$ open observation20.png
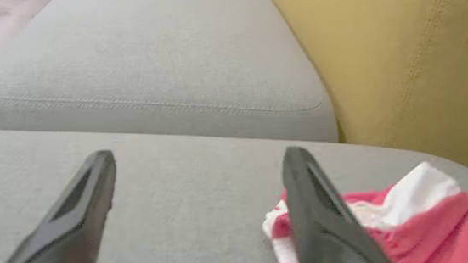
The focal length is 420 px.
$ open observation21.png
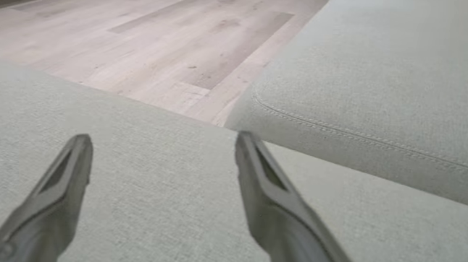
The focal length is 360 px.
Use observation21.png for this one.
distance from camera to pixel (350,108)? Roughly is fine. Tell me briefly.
Pixel (350,108) is at a depth of 0.52 m.

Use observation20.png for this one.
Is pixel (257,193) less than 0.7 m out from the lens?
Yep.

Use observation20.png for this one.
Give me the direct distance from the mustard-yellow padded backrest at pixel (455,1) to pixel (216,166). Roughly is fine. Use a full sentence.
The distance from the mustard-yellow padded backrest at pixel (455,1) to pixel (216,166) is 0.34 m.

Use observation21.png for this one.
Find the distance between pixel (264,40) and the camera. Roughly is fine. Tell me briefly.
Pixel (264,40) has a depth from the camera of 1.78 m.

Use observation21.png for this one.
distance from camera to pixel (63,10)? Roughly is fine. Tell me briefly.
Along the camera's viewing axis, pixel (63,10) is 1.92 m out.

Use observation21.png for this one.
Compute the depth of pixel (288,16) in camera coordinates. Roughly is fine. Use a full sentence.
From where the picture was taken, pixel (288,16) is about 2.19 m away.

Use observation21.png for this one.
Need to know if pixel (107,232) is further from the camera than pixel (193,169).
Nope.

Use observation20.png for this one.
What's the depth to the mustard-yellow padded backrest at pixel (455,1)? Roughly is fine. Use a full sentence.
The distance from the camera to the mustard-yellow padded backrest at pixel (455,1) comes out to 0.50 m.

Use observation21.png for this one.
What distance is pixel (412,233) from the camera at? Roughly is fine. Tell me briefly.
From the lens, pixel (412,233) is about 0.29 m away.

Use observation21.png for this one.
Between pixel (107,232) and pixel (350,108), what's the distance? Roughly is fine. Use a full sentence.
A straight line from pixel (107,232) to pixel (350,108) would be 0.39 m long.

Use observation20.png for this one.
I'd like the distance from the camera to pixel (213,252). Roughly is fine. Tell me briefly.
The range from the camera to pixel (213,252) is 0.29 m.

